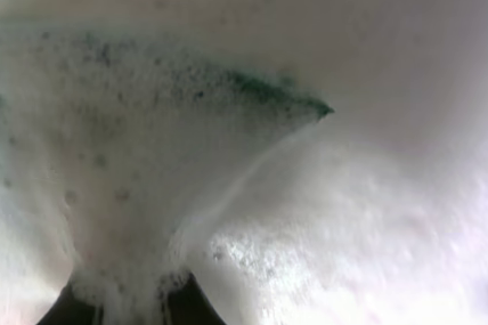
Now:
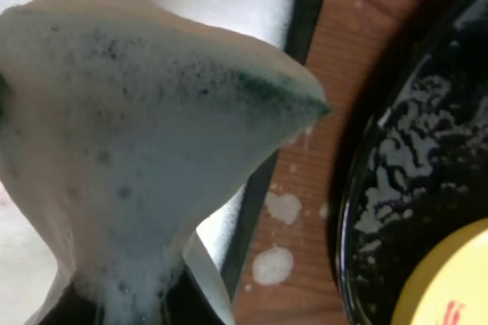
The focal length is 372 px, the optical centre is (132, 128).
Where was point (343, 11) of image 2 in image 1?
out of view
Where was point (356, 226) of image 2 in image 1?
out of view
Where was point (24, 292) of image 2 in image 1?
out of view
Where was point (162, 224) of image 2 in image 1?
moved
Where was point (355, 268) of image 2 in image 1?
out of view
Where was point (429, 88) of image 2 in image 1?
out of view
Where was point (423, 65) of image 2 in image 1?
out of view
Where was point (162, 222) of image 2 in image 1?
moved
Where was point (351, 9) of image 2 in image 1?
out of view
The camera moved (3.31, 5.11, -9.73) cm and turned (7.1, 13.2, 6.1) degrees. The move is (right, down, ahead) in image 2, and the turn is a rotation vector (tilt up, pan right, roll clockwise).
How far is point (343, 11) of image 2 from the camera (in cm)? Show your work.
Same point in image 1: out of view, so can't triangulate
Estimated depth ≈ 21.7 cm
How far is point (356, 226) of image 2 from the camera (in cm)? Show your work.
Same point in image 1: out of view, so can't triangulate
Estimated depth ≈ 23.9 cm
